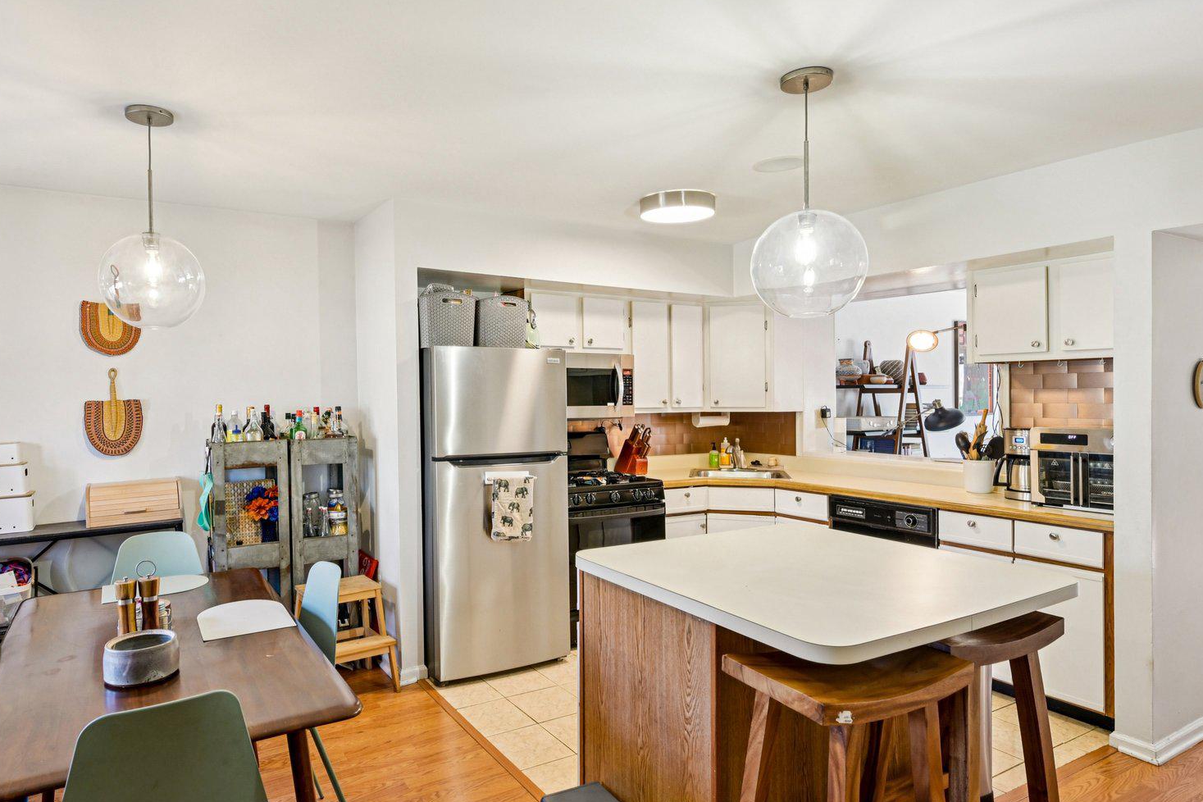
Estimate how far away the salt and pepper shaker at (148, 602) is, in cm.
197.7
